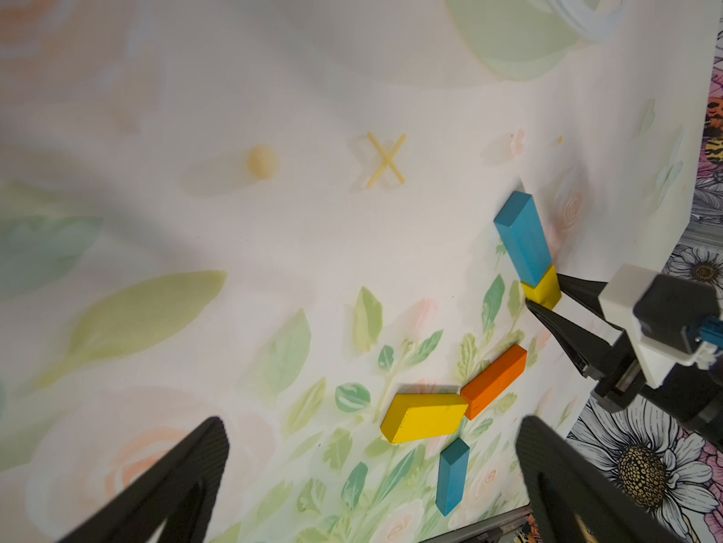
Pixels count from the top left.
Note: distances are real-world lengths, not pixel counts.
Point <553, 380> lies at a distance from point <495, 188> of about 0.358 meters.
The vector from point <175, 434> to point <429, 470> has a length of 0.253 meters.
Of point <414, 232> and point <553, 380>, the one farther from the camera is point <553, 380>.
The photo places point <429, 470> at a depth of 0.305 meters.
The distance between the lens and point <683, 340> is 0.175 meters.
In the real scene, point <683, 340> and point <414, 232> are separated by 0.175 meters, point to point.
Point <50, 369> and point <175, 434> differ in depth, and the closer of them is point <50, 369>.
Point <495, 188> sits 0.203 meters from the camera.
